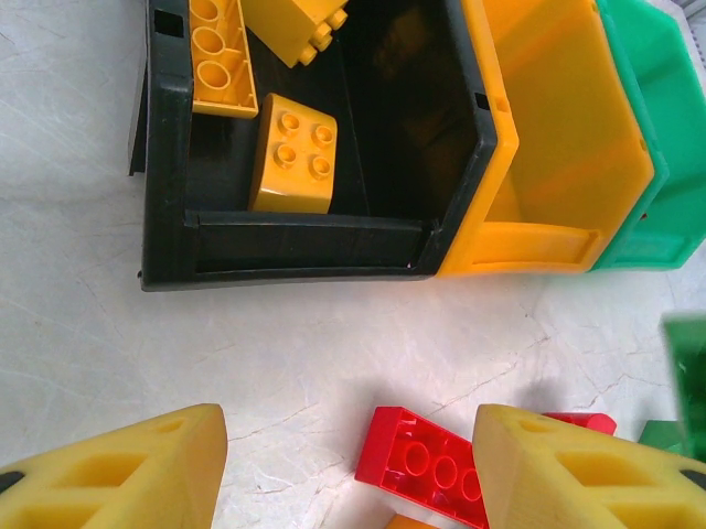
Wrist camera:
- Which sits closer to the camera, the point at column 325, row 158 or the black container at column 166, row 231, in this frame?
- The black container at column 166, row 231
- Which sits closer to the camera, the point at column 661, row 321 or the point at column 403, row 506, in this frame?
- The point at column 403, row 506
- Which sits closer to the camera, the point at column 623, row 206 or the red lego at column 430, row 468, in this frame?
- The red lego at column 430, row 468
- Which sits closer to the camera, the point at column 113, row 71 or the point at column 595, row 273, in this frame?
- The point at column 113, row 71
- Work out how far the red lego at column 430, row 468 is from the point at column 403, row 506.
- 27 millimetres
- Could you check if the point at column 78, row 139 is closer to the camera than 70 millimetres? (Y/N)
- N
